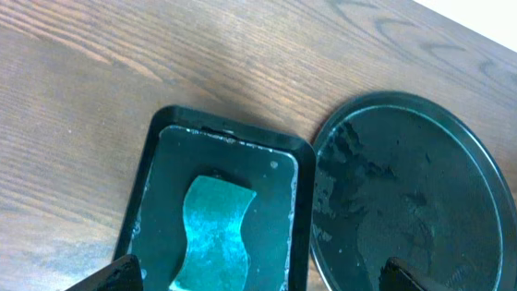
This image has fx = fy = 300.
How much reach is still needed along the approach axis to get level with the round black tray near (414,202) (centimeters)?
Around 28.8 centimeters
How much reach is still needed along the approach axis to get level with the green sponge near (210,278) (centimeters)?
Around 14.1 centimeters
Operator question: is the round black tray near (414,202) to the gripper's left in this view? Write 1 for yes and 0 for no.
0
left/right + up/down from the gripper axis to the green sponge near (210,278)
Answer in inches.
1.9 inches left, then 6.0 inches down
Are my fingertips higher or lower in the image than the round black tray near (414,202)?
Lower
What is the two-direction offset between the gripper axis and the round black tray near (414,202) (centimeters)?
21.5 centimeters right, then 16.0 centimeters down
